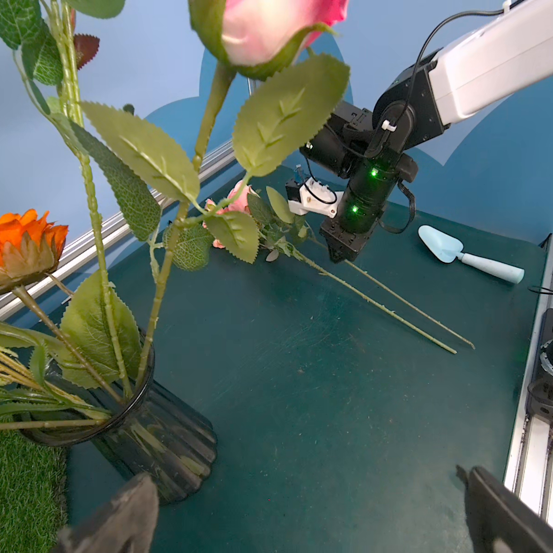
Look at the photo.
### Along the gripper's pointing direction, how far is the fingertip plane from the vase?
13.6 centimetres.

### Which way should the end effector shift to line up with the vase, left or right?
Left.

